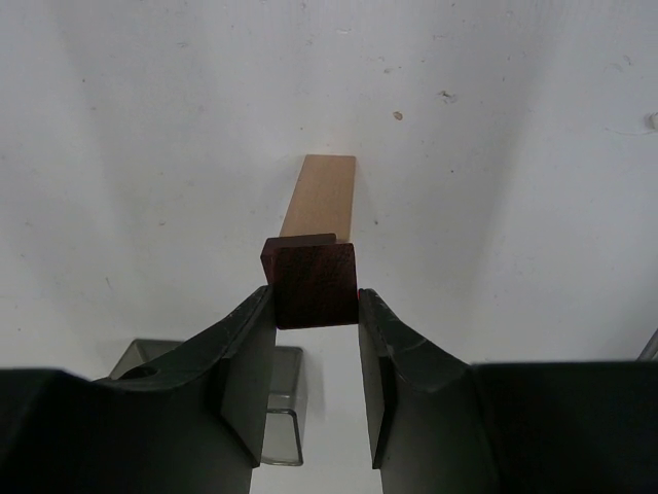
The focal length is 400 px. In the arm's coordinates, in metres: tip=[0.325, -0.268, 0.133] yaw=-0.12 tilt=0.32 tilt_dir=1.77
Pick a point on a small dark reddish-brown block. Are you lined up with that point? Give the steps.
Small dark reddish-brown block: pixel (308, 280)
Spot straight below the gripper: (316, 296)
Error right in the image: about -0.002 m
Error up in the image: about 0.008 m
Image right, in the arm's axes = (cos(yaw), sin(yaw)) = (cos(-0.12), sin(-0.12)) = (0.993, -0.120)
Image up, in the arm's axes = (-sin(yaw), cos(yaw)) = (0.120, 0.993)
Move = error right * image right + error up * image up = -0.002 * (0.993, -0.120) + 0.008 * (0.120, 0.993) = (-0.001, 0.008) m
Target = tip + move = (0.325, -0.268) + (-0.001, 0.008) = (0.324, -0.260) m
Length of the move = sqrt((-0.001)^2 + 0.008^2) = 0.008 m
Lined up (within 0.02 m)? 0.008 < 0.02, so yes
